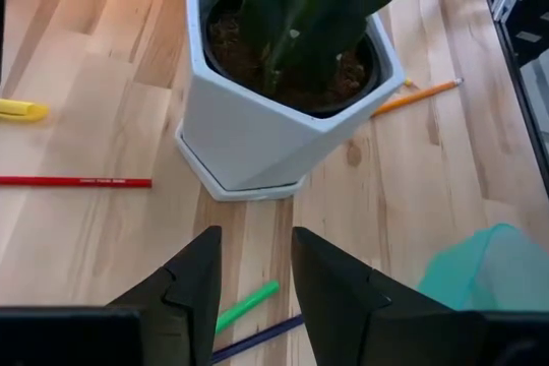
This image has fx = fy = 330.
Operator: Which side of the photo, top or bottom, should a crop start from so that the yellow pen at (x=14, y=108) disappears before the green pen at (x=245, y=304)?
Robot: Top
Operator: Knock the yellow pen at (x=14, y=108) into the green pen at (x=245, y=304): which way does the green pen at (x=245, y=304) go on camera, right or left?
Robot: Right
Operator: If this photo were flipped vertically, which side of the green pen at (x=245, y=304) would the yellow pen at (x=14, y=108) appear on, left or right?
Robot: Left
